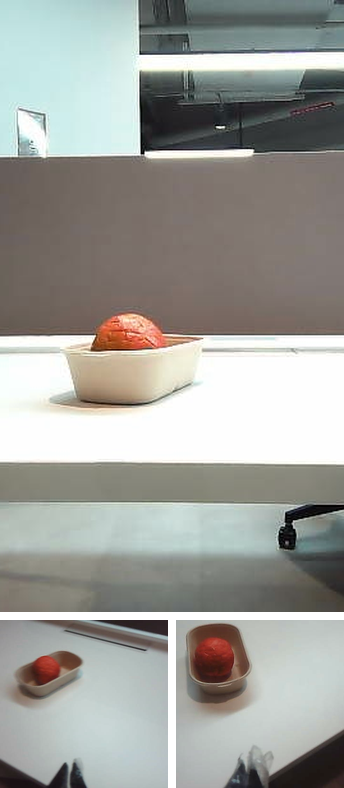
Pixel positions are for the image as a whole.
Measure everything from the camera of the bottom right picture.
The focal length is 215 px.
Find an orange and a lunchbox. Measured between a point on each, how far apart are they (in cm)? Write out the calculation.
Orange: pixel (213, 657), depth ≈ 38.7 cm
Lunchbox: pixel (245, 674), depth ≈ 38.1 cm
Gap in the image plane ≈ 6.5 cm
Depth gap = 38.7 − 38.1 = 0.6 cm
Straight-line distance = √(gap in the image plane² + depth gap²) = √(6.5² + 0.6²) = 6.5 cm
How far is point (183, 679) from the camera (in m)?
0.433
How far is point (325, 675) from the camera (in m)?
0.461
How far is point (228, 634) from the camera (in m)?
0.494
